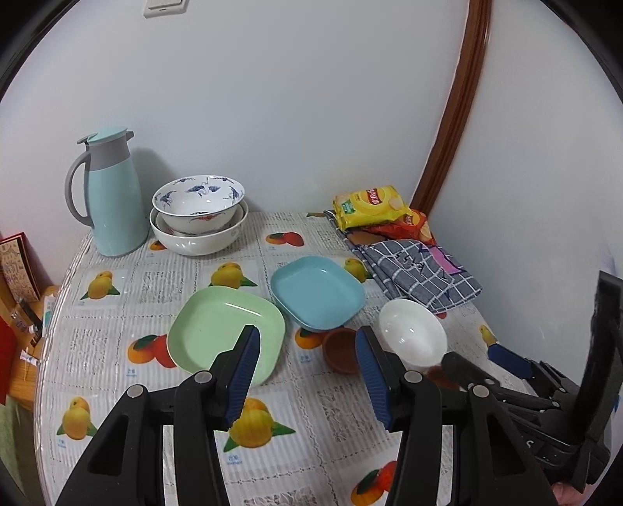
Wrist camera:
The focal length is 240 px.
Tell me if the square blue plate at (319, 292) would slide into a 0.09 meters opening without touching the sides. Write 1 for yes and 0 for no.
0

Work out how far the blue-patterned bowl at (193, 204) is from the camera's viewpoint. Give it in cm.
46.2 centimeters

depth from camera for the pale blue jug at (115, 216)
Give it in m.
0.321 meters

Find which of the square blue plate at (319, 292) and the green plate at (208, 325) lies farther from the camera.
The square blue plate

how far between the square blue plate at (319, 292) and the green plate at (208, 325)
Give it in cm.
19.0 centimeters

